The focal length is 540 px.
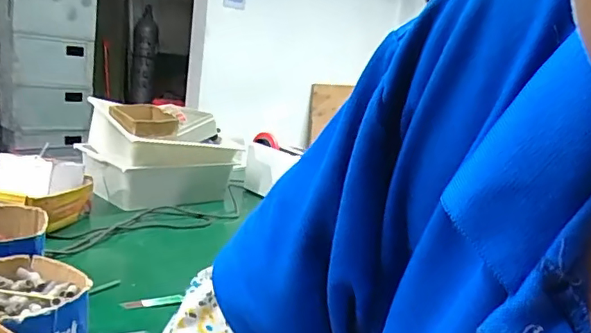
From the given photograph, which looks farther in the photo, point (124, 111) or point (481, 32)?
point (124, 111)

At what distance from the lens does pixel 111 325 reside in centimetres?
79.1

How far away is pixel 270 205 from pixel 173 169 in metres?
0.985

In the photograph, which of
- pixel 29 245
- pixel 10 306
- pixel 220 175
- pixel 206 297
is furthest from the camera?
pixel 220 175

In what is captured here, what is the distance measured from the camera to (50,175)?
1.072 metres

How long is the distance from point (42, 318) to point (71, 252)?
0.425 metres

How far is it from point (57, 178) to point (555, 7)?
105.5 centimetres

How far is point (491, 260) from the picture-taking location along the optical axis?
7.07 inches

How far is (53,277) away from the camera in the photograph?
67.6cm

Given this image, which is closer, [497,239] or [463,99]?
[497,239]

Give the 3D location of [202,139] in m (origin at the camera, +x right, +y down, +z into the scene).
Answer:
(-0.233, -0.067, 1.355)

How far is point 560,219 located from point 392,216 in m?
0.093

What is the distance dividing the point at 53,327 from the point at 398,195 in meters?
0.490

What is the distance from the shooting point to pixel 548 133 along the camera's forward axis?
0.574 ft

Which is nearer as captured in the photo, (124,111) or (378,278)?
(378,278)

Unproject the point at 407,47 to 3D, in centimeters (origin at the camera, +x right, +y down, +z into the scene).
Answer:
(5.2, -5.5, 24.8)

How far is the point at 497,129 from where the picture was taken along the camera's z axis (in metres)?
0.191

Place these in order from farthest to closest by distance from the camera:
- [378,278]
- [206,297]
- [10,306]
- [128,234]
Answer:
[128,234] > [10,306] > [206,297] > [378,278]

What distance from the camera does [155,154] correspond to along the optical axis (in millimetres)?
1217

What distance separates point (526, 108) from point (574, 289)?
0.062 meters

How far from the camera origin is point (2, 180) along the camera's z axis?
1.061 m

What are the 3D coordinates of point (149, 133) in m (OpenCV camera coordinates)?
(-0.327, -0.074, 1.204)

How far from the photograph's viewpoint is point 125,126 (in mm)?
1233
